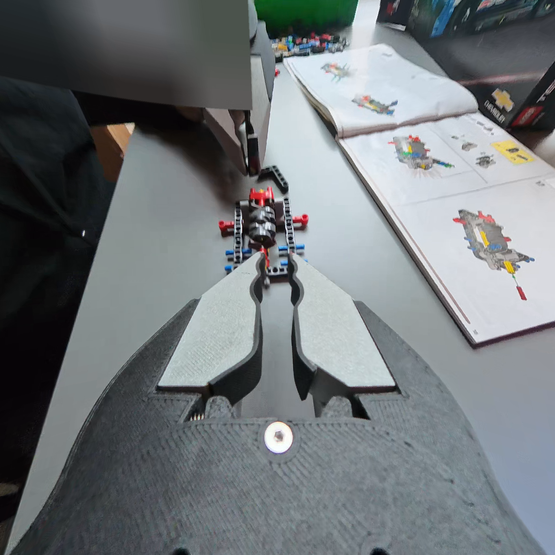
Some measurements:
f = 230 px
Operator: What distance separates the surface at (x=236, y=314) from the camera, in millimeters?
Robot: 88 millimeters
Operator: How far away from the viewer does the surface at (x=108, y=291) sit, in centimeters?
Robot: 20 centimeters
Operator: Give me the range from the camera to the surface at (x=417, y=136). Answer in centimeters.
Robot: 29 centimeters
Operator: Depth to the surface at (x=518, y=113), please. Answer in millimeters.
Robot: 268 millimeters
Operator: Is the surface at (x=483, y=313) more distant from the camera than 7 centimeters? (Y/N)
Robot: Y
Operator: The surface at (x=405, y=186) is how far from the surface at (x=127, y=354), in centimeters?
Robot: 30 centimeters
